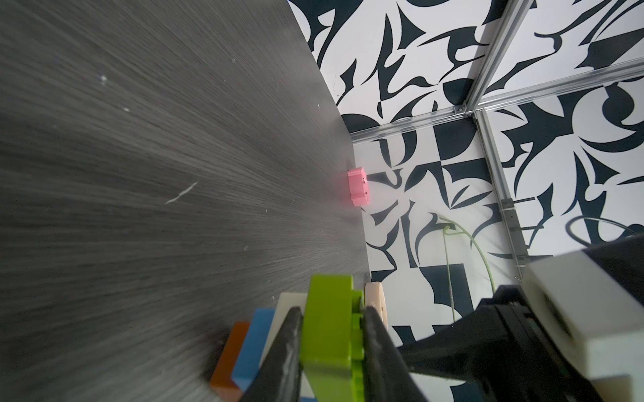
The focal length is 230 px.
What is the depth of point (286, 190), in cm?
25.2
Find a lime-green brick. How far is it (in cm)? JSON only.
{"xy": [332, 350], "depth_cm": 7.4}
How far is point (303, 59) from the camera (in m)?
0.391
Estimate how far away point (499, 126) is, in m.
0.747
